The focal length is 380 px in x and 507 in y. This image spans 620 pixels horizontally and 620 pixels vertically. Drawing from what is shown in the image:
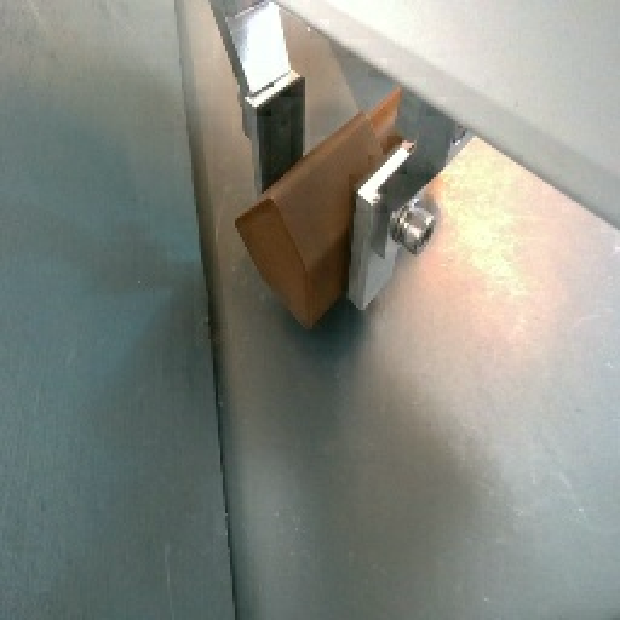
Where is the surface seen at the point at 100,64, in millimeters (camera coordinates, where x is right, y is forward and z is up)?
(-90, 166, 82)

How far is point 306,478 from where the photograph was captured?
0.418ft

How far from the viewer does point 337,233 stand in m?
0.121

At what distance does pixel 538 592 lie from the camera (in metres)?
0.110

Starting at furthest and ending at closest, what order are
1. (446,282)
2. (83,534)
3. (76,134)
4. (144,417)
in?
(446,282) > (76,134) > (144,417) > (83,534)

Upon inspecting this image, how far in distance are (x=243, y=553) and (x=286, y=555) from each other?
1.4 centimetres

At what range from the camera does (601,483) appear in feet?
0.401

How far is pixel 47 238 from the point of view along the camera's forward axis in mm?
112

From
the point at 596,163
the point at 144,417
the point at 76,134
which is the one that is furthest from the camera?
the point at 76,134

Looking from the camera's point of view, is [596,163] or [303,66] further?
[303,66]

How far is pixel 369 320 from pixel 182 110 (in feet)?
0.424

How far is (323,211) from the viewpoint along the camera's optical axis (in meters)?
0.118

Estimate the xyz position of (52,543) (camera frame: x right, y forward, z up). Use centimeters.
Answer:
(-5.4, 8.1, -3.8)

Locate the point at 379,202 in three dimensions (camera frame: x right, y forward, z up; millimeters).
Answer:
(22, 107, 23)

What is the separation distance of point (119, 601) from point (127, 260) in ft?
0.258

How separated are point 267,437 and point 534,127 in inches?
4.12

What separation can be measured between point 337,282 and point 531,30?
0.080 m

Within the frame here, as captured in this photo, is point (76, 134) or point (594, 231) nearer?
point (76, 134)

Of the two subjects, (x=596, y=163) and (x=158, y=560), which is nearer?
(x=596, y=163)

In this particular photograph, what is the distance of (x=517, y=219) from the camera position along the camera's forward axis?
6.77 inches

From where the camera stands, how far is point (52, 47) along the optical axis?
5.91 inches

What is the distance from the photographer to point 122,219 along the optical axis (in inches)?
5.34
